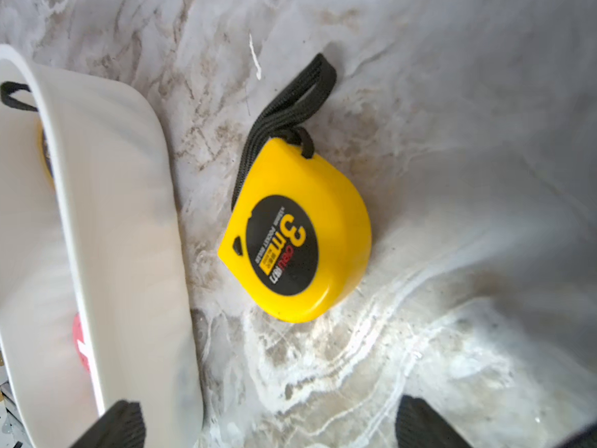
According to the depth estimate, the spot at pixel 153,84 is 7.4 inches from the camera.
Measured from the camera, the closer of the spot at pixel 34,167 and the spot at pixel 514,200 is the spot at pixel 514,200.
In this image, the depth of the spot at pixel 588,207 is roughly 3.9 inches.
